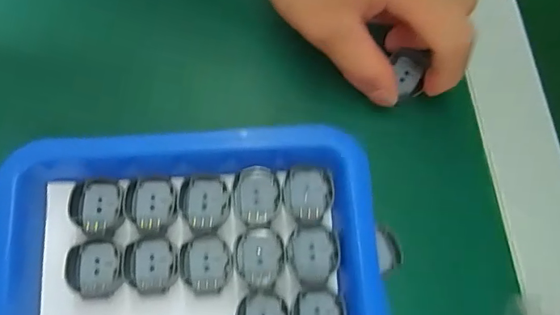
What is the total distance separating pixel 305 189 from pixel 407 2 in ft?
0.325

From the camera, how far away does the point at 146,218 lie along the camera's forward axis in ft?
0.749

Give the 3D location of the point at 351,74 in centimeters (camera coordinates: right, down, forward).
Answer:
(3.5, -4.1, 23.1)

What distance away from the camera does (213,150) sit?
0.737ft

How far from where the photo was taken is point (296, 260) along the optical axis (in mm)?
224

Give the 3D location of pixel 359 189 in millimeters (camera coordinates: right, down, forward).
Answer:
(39, 16, 230)

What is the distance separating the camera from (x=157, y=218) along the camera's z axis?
0.229m

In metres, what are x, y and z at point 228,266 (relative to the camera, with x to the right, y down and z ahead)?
(-0.025, 0.053, 0.223)

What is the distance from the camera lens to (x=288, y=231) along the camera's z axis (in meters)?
0.228

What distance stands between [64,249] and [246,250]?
0.280 feet

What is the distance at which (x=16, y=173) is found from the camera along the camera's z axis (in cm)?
21.7

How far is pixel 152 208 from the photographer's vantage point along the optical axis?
0.230 m

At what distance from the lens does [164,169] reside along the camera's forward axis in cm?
23.0

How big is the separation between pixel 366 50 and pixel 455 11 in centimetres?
4.2

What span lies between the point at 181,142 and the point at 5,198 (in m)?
0.087

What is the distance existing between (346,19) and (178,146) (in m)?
0.098

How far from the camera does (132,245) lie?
0.224m

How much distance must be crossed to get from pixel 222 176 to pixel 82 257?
7.7 cm
